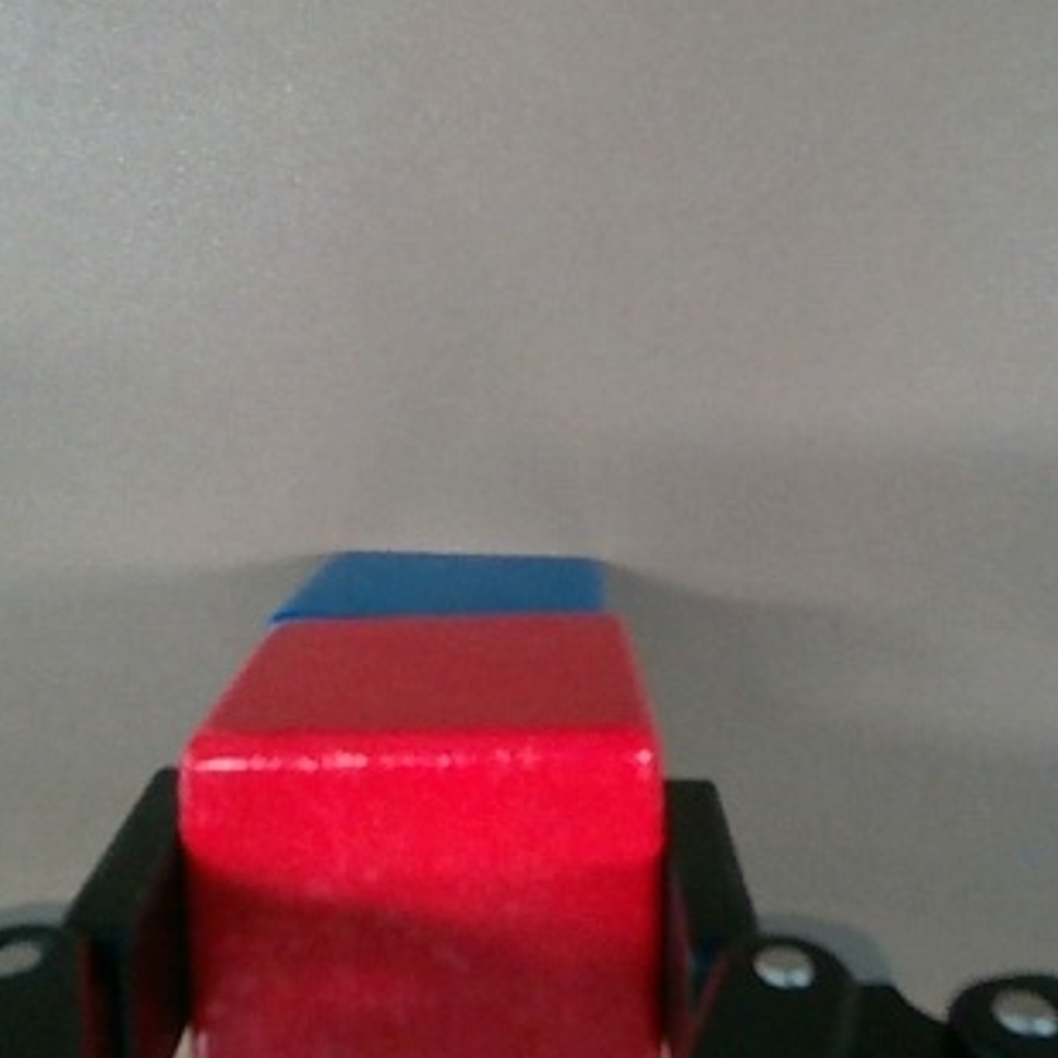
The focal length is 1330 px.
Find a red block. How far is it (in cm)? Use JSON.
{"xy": [419, 891], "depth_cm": 13.6}
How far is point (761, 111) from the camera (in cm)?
23.1
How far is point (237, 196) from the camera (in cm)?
23.6
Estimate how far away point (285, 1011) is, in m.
0.137
